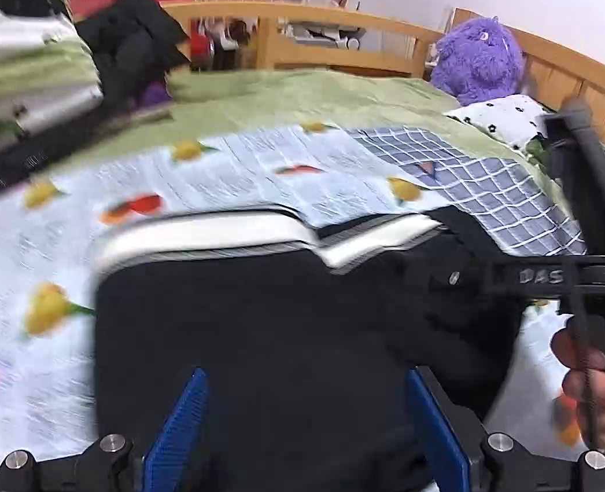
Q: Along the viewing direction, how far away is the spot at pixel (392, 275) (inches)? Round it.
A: 12 in
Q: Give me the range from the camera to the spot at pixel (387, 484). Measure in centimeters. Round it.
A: 18 cm
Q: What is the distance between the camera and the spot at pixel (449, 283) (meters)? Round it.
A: 0.21 m
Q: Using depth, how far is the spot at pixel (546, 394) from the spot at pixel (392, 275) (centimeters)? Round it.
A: 20 cm
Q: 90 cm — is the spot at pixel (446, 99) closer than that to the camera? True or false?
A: false
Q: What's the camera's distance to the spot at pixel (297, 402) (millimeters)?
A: 204 mm
